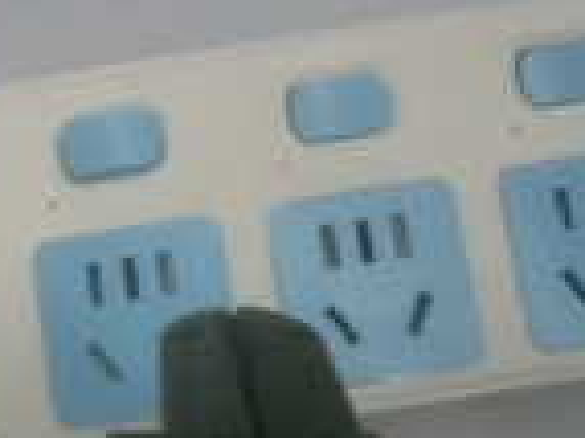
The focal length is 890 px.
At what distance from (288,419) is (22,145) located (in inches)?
3.73

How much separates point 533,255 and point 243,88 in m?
0.060

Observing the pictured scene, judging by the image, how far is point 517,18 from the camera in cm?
17.6

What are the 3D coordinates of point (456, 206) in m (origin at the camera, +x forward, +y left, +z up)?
(0.166, -0.028, 0.002)

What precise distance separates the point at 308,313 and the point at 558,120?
0.057 m

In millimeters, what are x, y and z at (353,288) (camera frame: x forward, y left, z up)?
(161, -10, -13)

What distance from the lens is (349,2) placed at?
8.15 inches

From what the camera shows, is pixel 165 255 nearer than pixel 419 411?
Yes

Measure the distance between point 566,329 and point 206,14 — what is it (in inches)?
3.99

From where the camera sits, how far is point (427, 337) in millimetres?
160

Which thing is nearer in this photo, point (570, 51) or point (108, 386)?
point (108, 386)

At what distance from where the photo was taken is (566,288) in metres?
0.164

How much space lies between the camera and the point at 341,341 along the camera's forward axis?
15.9 cm

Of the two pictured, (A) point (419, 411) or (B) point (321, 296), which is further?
(A) point (419, 411)

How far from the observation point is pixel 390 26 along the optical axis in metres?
0.174

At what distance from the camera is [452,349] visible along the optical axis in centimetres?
16.0

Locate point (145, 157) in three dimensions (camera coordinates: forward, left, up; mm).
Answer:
(161, 27, 11)

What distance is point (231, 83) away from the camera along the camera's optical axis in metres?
0.168

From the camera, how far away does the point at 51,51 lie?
197 millimetres

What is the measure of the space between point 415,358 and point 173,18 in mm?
94
